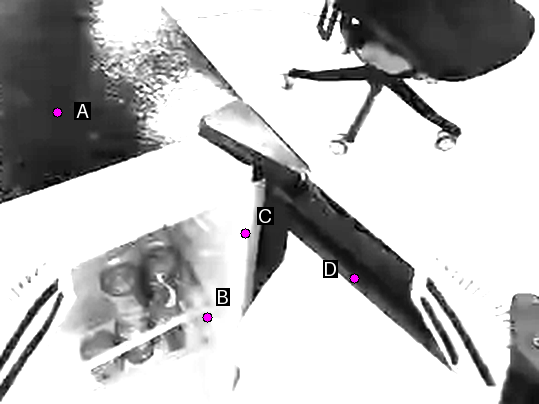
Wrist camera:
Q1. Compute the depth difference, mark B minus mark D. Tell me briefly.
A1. About 39.7 cm further away.

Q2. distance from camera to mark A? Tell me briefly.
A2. Around 35.1 cm.

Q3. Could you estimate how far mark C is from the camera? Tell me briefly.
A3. Somewhere near 40.0 cm.

